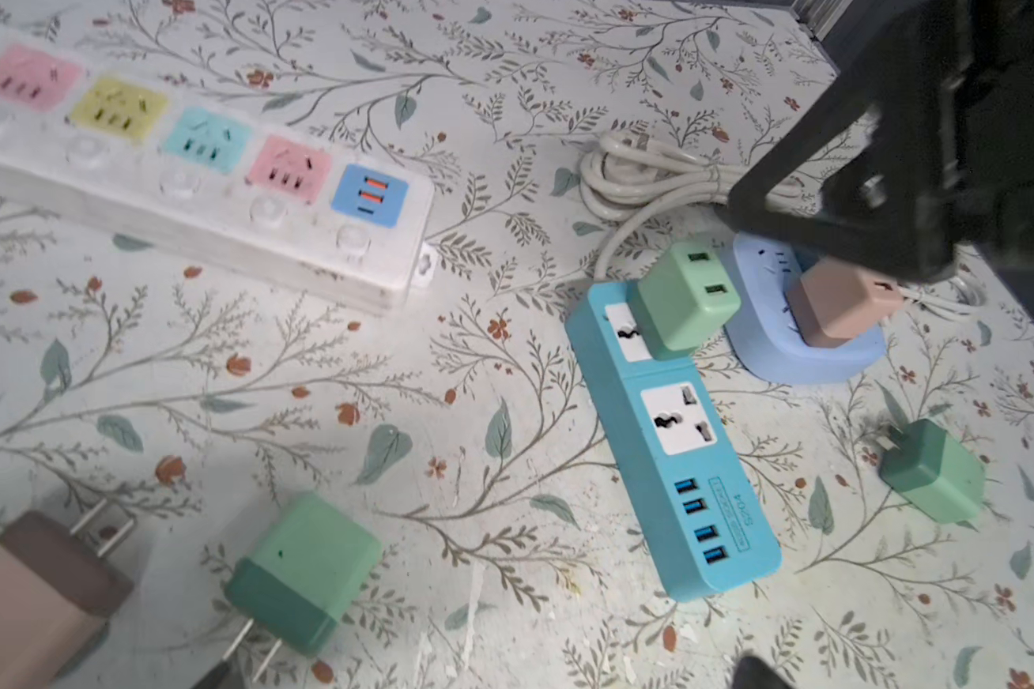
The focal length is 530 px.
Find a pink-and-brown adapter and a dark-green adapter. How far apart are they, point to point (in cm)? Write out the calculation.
Pink-and-brown adapter: at (18, 609), depth ≈ 17.3 cm
Dark-green adapter: at (307, 560), depth ≈ 20.2 cm
Gap in the image plane ≈ 8.5 cm
Depth gap = 20.2 - 17.3 = 2.9 cm
Distance = √(gap in the image plane² + depth gap²) = √(8.5² + 2.9²) = 9.0 cm
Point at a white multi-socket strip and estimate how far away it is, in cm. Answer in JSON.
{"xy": [97, 126], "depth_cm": 25.6}
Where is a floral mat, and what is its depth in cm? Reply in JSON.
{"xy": [467, 419], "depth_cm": 27.5}
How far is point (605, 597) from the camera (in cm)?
25.4
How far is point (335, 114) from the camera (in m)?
0.342
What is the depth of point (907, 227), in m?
0.152
